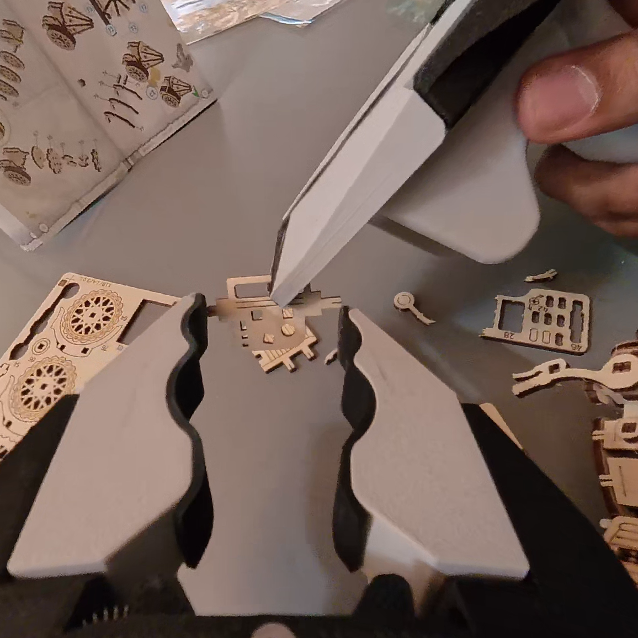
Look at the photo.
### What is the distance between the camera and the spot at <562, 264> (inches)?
approximately 8.2 inches

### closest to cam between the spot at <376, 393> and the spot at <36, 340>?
the spot at <376, 393>

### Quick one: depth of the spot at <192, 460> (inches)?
approximately 3.0 inches

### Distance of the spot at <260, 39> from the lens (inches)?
approximately 14.7 inches

